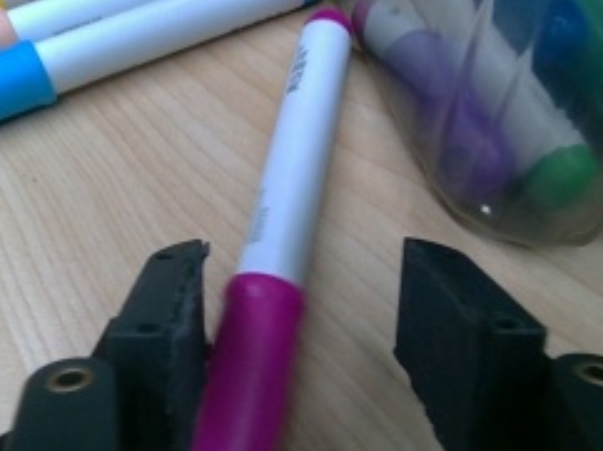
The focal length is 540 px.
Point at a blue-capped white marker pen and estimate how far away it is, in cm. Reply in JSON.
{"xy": [8, 83], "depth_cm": 14.1}
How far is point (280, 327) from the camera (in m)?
0.103
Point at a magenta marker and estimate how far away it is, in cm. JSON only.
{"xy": [250, 370], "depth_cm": 8.8}
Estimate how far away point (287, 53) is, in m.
0.162
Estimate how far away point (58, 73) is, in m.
0.145
